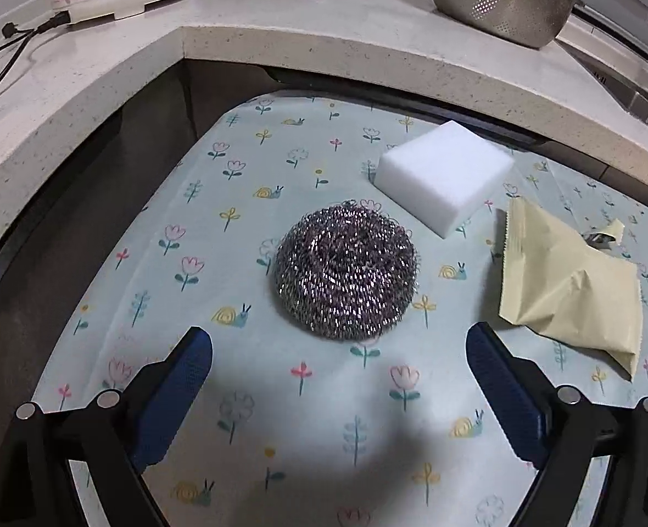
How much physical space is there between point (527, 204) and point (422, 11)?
35.0 centimetres

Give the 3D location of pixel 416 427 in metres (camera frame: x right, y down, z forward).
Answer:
(0.044, 0.081, 0.147)

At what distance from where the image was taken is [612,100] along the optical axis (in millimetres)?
307

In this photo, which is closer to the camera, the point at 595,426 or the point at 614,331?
the point at 595,426

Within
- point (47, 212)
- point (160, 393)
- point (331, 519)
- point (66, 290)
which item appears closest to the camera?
point (160, 393)

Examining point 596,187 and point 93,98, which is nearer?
point 93,98

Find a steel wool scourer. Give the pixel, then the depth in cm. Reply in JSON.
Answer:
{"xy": [346, 278], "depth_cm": 15.9}

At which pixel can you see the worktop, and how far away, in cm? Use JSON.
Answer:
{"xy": [280, 33], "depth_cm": 25.4}

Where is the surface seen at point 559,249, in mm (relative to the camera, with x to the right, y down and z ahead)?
(146, -5, 173)

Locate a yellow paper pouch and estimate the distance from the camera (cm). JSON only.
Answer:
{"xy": [571, 286], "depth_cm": 16.0}

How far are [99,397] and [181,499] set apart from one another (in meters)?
0.088

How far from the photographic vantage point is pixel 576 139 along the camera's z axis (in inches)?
10.11

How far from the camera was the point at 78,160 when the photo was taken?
0.198 m

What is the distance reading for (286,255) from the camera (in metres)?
0.167

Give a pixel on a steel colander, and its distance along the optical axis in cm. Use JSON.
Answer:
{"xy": [500, 0], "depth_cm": 30.2}

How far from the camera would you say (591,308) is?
0.511 ft

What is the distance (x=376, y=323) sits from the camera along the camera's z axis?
0.523ft

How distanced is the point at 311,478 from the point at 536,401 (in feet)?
0.348

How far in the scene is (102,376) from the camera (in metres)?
0.147

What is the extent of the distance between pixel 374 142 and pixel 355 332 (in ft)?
0.597

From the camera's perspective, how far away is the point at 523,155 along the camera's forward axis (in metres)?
0.290

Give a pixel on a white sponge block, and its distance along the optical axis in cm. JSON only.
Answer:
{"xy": [445, 176], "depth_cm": 21.1}
